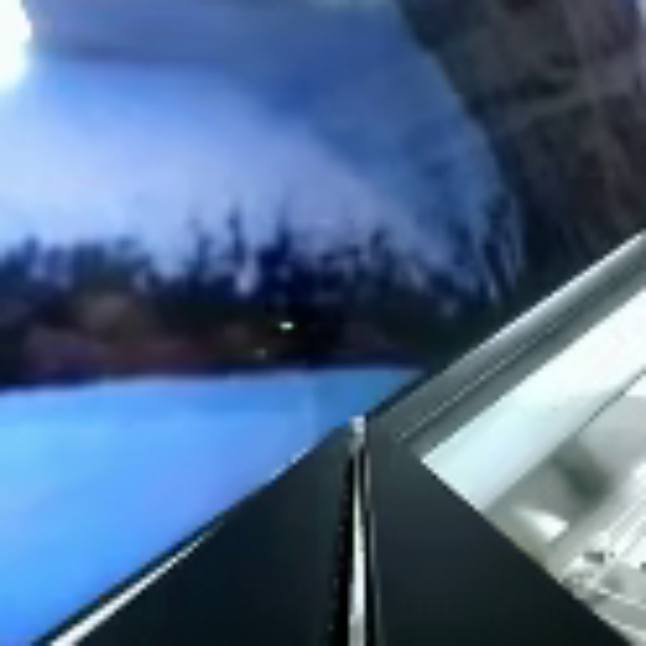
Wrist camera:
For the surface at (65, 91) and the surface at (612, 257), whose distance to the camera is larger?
The surface at (612, 257)

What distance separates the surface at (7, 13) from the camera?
51.9 cm

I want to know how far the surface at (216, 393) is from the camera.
55.6 cm

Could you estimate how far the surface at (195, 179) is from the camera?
56.6 cm

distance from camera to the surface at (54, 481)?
50.3 cm

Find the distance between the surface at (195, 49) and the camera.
57.6 cm

